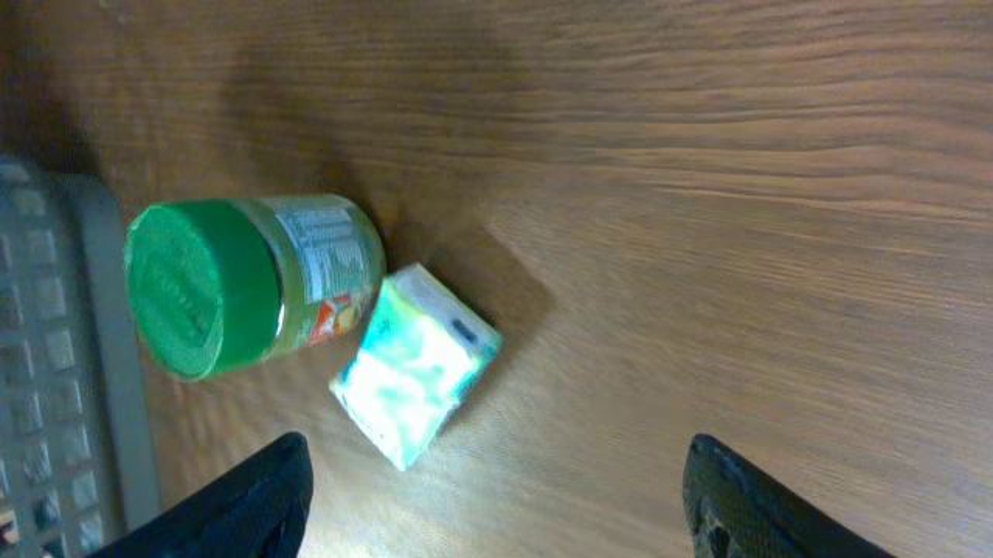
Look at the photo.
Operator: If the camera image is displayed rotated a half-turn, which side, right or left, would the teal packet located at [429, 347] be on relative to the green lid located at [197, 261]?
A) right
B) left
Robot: B) left
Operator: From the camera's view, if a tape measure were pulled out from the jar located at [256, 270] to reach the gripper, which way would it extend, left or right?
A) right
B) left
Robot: A) right
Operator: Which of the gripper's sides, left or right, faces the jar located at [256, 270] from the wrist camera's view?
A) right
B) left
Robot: B) left
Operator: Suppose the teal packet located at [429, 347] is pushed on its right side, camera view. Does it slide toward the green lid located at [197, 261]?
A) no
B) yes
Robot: B) yes
